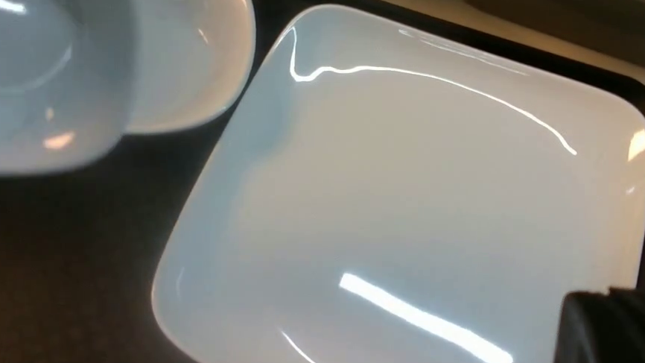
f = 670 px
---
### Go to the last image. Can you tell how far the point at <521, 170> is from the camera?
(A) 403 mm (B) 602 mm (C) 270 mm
(A) 403 mm

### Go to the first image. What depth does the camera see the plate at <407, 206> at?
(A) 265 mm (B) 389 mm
(B) 389 mm

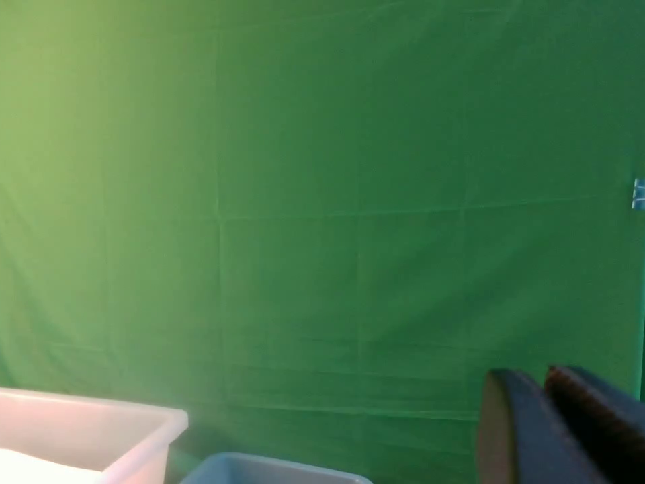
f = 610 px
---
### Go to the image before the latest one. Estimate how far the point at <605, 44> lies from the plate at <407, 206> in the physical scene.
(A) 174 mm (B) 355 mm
(A) 174 mm

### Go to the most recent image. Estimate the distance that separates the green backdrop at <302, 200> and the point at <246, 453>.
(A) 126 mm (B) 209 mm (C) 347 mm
(C) 347 mm

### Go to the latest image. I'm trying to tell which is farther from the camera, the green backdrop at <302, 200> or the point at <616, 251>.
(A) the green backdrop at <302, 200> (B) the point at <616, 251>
(A) the green backdrop at <302, 200>

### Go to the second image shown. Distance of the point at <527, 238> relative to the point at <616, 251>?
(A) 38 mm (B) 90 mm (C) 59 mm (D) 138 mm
(B) 90 mm

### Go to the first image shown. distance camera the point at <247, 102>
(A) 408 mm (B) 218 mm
(A) 408 mm

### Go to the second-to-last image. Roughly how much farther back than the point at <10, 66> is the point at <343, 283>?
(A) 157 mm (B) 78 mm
(B) 78 mm

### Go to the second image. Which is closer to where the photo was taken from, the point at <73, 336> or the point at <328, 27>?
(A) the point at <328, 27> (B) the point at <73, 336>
(A) the point at <328, 27>

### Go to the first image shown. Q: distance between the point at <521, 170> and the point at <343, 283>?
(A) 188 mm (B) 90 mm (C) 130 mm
(C) 130 mm

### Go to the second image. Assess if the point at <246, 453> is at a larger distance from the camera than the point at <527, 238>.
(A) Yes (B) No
(A) Yes

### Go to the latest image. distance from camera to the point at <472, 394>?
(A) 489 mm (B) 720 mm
(B) 720 mm

